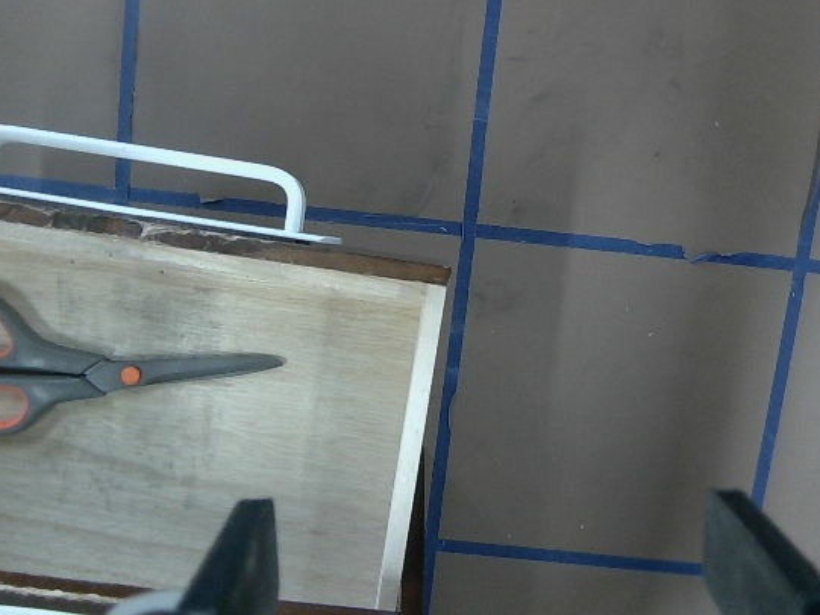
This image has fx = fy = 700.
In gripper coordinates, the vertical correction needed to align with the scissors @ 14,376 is 2.4 centimetres down.
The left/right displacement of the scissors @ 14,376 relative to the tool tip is 22.8 centimetres to the left.
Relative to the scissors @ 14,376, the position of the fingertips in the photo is lower.
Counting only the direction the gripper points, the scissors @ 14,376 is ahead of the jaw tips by 19.8 centimetres.
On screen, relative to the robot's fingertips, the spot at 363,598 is lower.
